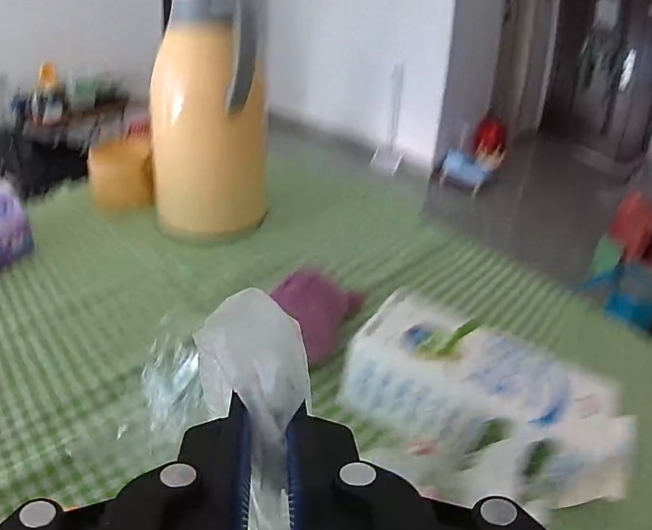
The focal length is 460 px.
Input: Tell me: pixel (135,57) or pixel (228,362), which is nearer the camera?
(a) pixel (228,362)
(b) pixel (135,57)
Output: (a)
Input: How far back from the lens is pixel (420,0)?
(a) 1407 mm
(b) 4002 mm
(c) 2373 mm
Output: (c)
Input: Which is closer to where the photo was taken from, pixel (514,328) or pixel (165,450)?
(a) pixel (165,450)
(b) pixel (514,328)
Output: (a)
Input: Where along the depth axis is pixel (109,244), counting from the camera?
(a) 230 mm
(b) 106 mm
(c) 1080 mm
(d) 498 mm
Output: (d)
